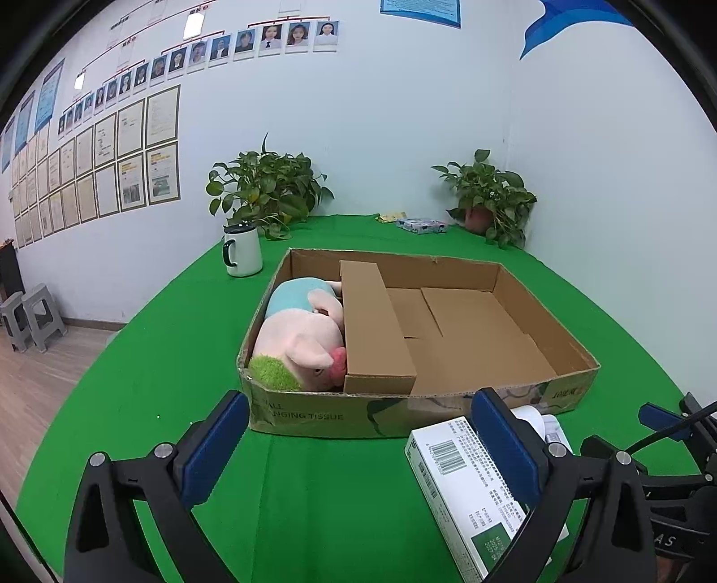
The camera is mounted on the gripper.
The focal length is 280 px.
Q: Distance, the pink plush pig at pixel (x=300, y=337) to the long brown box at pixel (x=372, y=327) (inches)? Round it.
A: approximately 3 inches
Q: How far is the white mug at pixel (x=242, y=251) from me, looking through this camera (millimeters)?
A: approximately 570 millimeters
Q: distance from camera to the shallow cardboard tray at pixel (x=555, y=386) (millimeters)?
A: approximately 253 millimeters
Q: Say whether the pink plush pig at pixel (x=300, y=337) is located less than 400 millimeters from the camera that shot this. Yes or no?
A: yes
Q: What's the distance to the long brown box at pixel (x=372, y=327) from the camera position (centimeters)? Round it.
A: approximately 29 centimeters
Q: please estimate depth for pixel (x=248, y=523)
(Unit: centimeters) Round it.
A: approximately 17 centimeters
